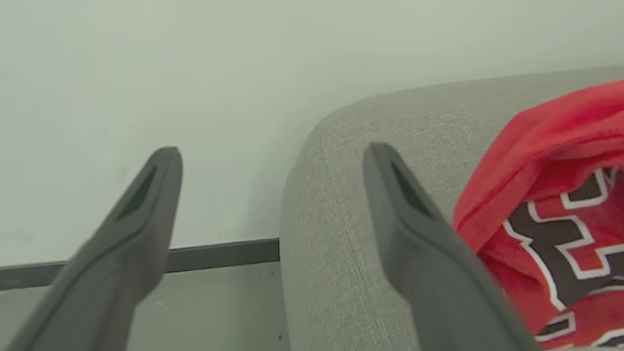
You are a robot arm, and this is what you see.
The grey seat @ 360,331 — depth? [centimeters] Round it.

That's 25cm.

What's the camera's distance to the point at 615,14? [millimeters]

The point at 615,14 sits about 522mm away.

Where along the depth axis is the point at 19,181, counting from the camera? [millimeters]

I'd say 536mm.

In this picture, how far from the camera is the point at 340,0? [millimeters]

It's about 463mm away.

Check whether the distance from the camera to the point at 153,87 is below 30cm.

No.

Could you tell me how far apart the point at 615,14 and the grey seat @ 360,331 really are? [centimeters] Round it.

Close to 48cm.

